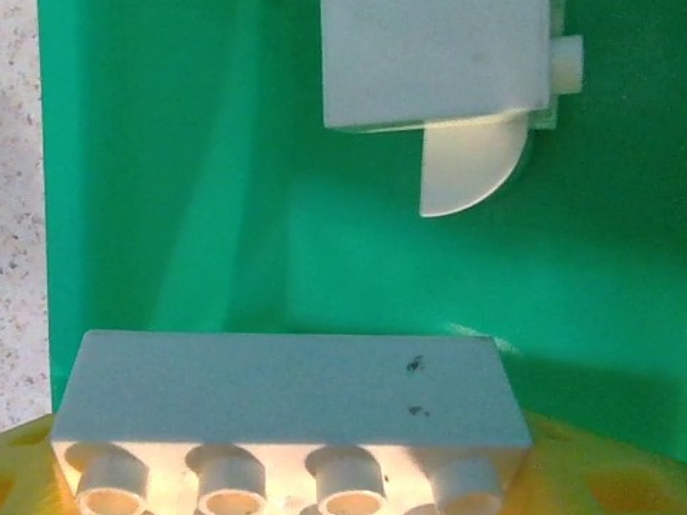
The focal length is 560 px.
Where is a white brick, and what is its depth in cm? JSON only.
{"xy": [284, 438], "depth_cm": 7.4}
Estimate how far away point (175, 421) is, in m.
0.076
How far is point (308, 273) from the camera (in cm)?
16.1
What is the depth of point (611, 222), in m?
0.126
